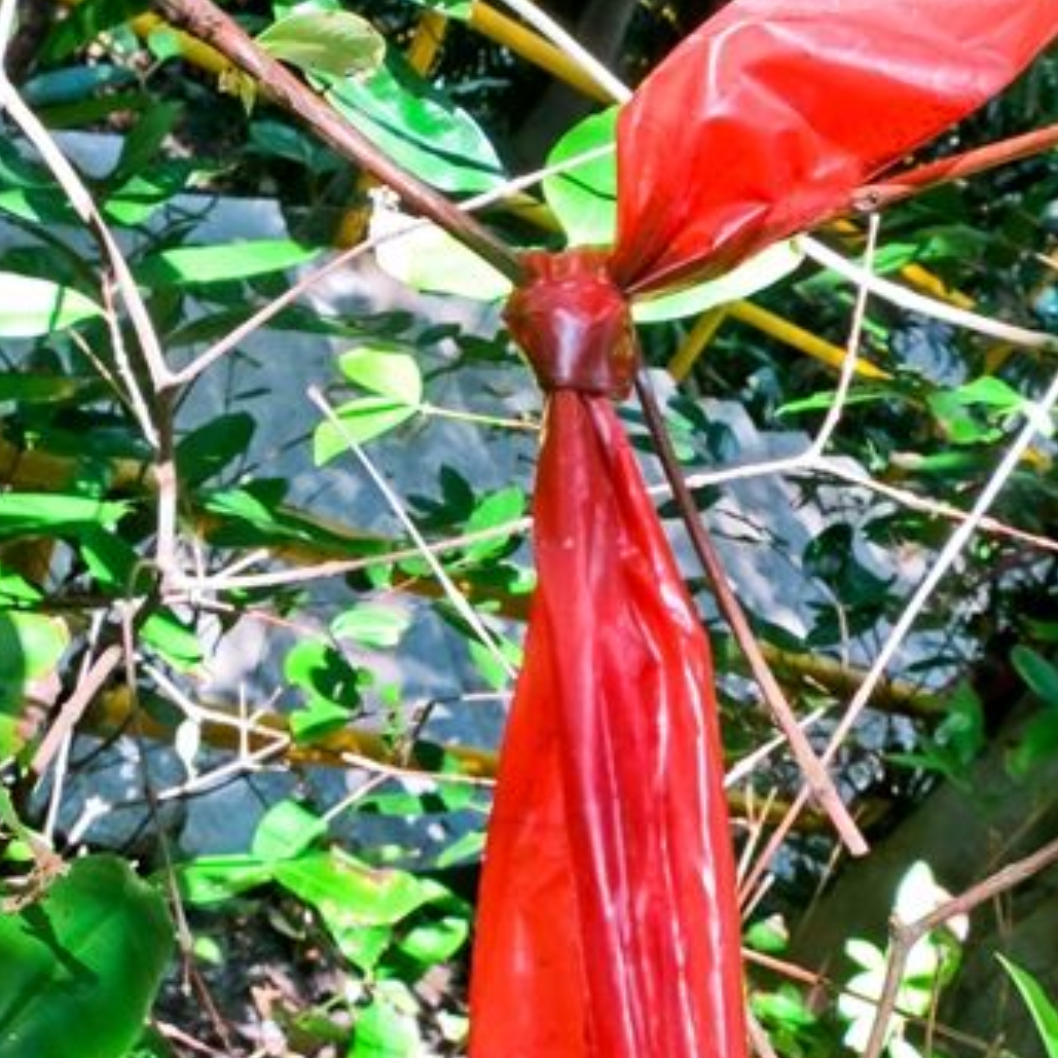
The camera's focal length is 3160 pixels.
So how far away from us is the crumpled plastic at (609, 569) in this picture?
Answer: The depth is 67.9 cm.
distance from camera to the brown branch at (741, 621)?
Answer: Somewhere near 70.5 cm.
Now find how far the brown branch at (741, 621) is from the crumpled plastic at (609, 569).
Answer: 4.2 cm or so.
